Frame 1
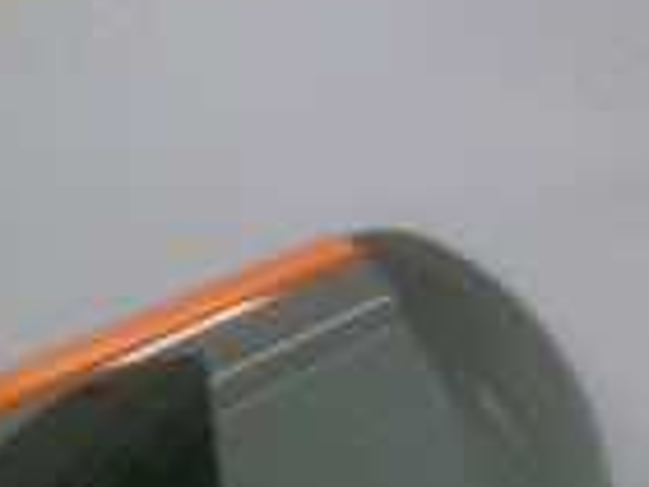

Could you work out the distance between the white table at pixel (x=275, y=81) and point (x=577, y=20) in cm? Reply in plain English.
That's roughly 11.5 centimetres.
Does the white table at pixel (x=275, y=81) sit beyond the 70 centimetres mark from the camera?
No
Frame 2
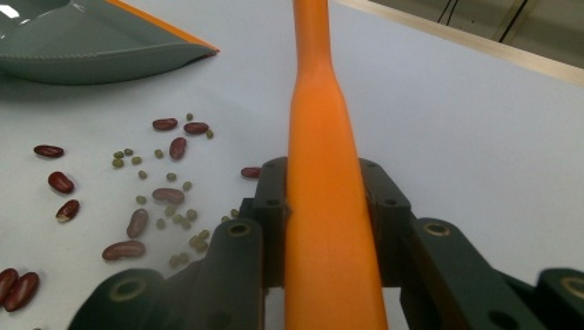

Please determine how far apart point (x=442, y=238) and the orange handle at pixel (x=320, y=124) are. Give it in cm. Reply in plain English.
4.1 centimetres or so.
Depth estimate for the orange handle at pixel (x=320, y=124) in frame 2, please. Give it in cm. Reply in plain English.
It's roughly 8.3 centimetres from the lens.
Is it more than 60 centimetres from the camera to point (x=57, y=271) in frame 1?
No
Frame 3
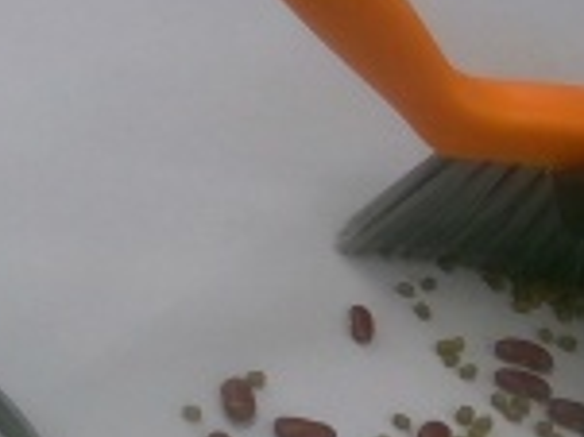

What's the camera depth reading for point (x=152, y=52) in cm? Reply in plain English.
Roughly 37.8 centimetres from the viewpoint.
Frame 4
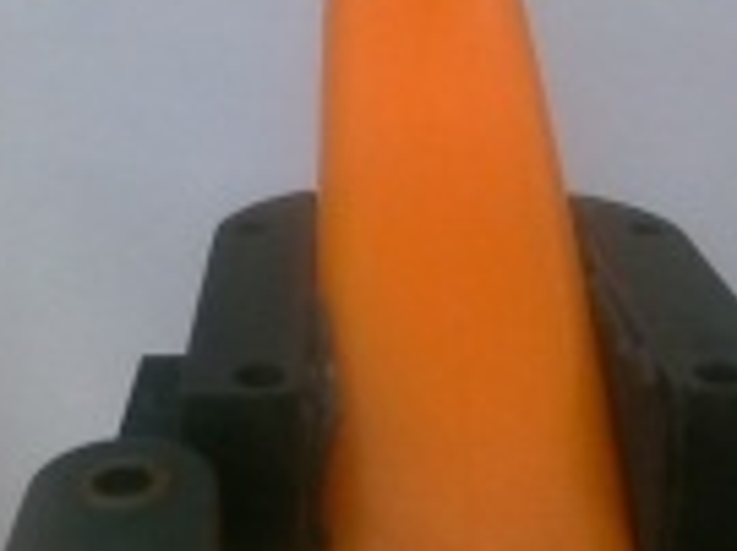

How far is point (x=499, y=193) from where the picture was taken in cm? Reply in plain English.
About 10.2 centimetres from the camera.
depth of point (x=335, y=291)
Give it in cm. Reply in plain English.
Somewhere near 9.6 centimetres.
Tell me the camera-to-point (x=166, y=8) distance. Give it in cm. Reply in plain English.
Point (x=166, y=8) sits about 29.6 centimetres away.
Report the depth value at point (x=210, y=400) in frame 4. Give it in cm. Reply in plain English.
Approximately 7.7 centimetres.
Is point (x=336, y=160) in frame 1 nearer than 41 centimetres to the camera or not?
Yes
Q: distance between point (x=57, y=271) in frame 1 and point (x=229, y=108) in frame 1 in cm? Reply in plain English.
Estimated: 8.4 centimetres.
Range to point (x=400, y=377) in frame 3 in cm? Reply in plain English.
Depth: 25.3 centimetres.
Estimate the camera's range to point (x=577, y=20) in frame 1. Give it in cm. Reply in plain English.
37.0 centimetres, roughly.
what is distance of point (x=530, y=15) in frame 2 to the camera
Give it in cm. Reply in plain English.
Somewhere near 107.3 centimetres.
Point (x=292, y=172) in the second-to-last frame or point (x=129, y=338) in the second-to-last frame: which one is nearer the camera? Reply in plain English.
Point (x=129, y=338) in the second-to-last frame is nearer.
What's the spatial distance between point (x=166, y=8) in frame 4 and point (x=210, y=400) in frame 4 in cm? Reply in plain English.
About 23.5 centimetres.
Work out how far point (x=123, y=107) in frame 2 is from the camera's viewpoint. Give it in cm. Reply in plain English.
Roughly 20.3 centimetres from the viewpoint.
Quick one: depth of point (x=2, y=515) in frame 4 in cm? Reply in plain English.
Depth: 18.8 centimetres.
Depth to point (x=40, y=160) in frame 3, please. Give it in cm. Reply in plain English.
Maybe 30.1 centimetres.
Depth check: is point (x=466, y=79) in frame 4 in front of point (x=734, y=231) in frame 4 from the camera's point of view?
Yes
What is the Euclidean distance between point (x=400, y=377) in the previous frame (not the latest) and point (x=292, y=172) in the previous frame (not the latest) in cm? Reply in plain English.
It comes to 10.1 centimetres.
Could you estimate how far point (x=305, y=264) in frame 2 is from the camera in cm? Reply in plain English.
The depth is 6.8 centimetres.
